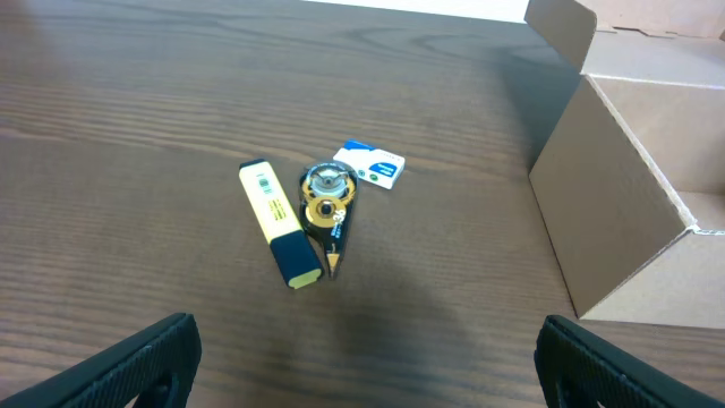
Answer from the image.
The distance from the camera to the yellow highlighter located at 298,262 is 23.5 cm.
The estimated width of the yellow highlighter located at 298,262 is 2.4 cm.
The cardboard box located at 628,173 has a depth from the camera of 19.9 cm.
